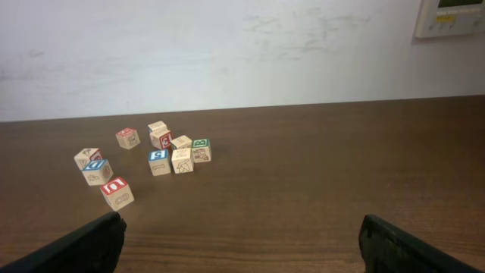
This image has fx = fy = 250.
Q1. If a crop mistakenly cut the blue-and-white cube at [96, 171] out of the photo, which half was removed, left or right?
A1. Left

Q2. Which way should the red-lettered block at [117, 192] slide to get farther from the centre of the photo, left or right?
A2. Left

